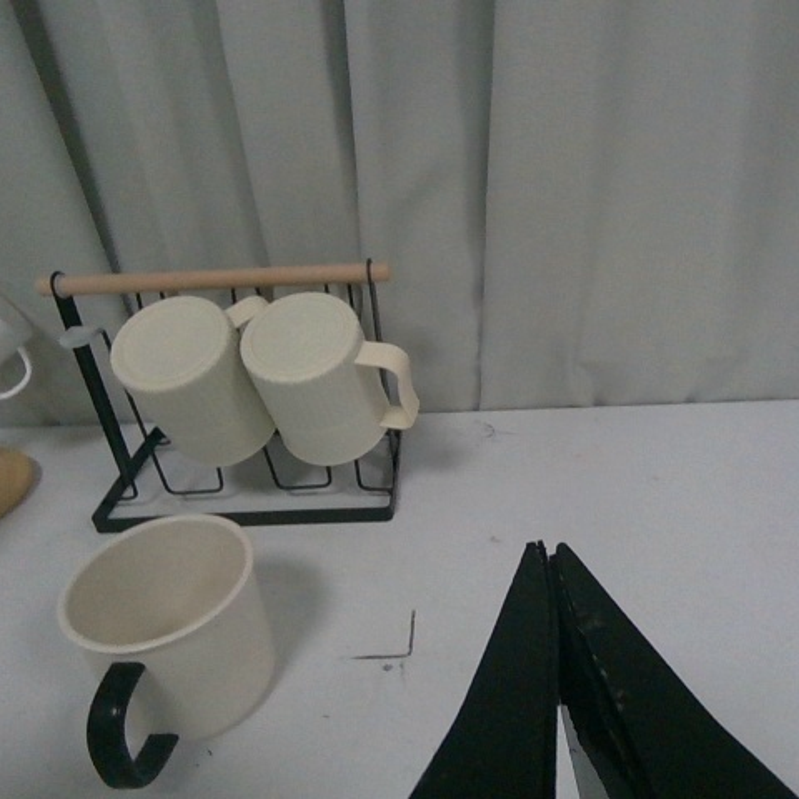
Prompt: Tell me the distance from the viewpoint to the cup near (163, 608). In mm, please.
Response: 387 millimeters

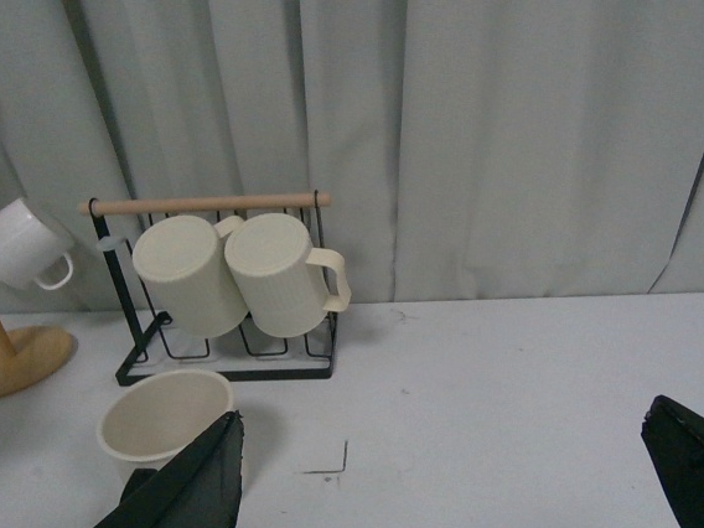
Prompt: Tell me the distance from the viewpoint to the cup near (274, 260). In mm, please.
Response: 414 millimeters

